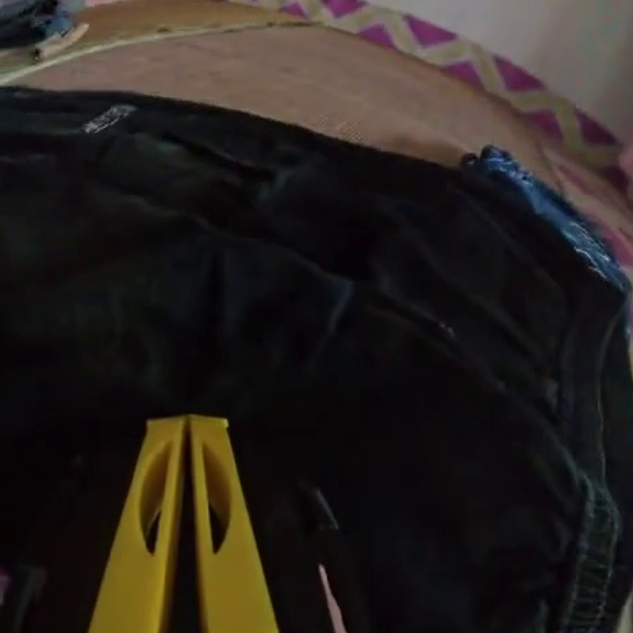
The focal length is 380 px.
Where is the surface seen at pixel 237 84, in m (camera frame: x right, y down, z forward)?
(-0.113, -0.439, 0.671)

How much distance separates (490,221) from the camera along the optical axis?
0.43 metres

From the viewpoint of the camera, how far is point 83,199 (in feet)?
0.87

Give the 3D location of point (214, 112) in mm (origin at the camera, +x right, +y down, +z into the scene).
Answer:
(-118, -286, 499)

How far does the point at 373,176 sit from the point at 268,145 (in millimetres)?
125

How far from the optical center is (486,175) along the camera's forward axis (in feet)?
1.68

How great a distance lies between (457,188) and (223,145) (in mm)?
268

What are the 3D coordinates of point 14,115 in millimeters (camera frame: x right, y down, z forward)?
(-393, -330, 420)

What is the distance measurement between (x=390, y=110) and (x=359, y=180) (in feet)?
1.60

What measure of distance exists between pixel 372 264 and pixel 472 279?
10.7cm

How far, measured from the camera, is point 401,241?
37.7cm

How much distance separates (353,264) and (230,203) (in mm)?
124

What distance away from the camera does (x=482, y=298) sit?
1.183 feet

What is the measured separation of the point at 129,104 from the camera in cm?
48.5

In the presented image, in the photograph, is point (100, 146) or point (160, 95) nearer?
point (100, 146)

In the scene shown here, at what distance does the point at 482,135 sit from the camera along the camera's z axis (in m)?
0.96

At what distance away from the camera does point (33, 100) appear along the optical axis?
0.47 metres

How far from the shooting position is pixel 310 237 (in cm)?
34.2

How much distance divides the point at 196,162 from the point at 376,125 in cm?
42.5
